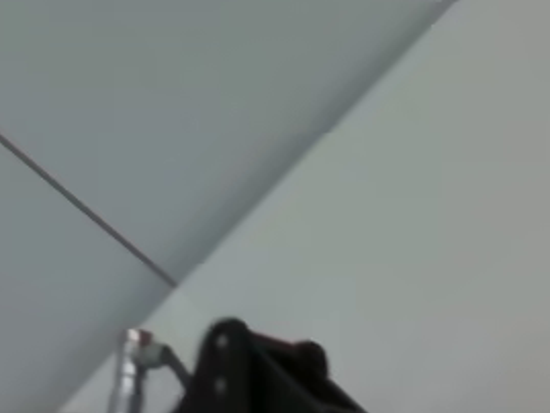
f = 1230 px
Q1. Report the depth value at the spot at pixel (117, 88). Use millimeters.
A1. 726

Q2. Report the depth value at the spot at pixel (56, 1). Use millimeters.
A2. 696

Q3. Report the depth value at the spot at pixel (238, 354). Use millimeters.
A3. 237

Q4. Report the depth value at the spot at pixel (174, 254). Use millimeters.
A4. 774

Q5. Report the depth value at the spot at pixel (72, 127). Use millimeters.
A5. 724

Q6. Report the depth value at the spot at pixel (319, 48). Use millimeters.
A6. 764

